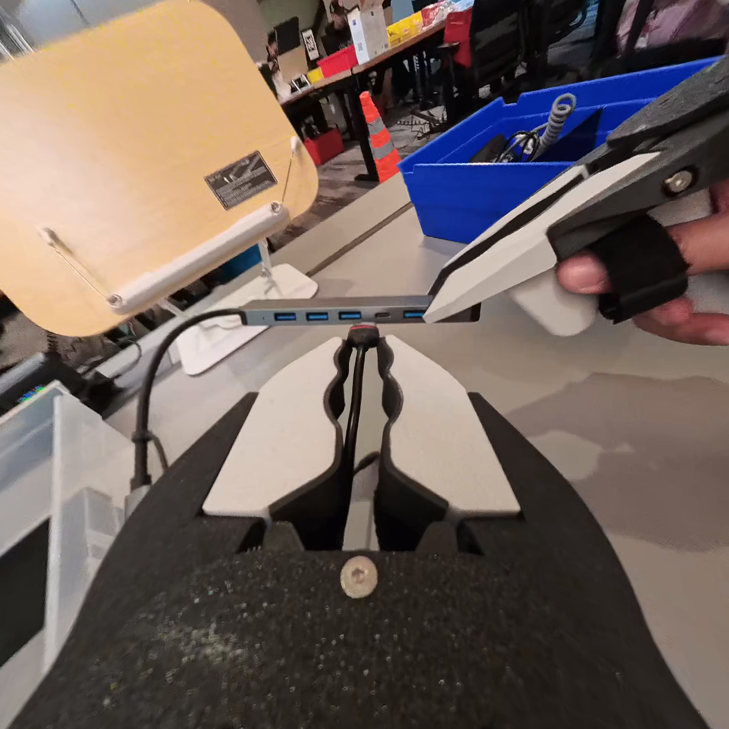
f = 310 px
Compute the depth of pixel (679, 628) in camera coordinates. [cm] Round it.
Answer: About 14 centimeters.
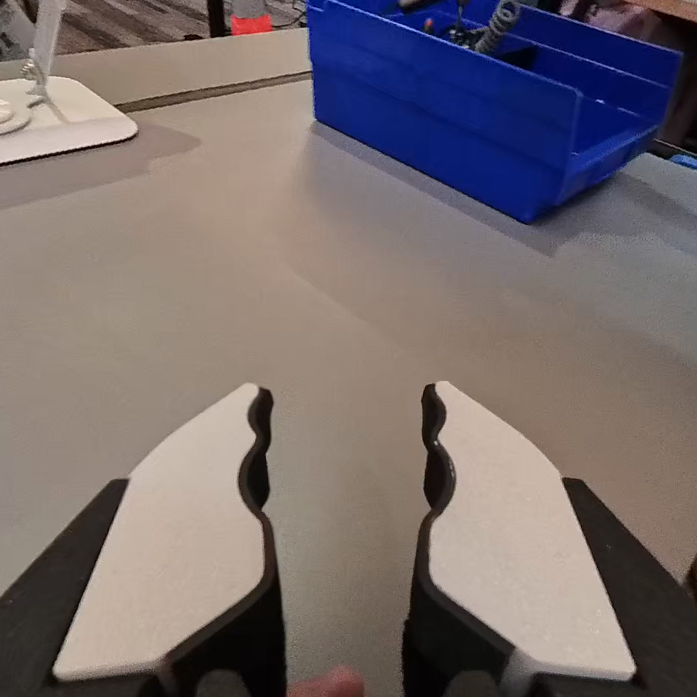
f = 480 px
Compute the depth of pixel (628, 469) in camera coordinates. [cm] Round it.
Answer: About 24 centimeters.
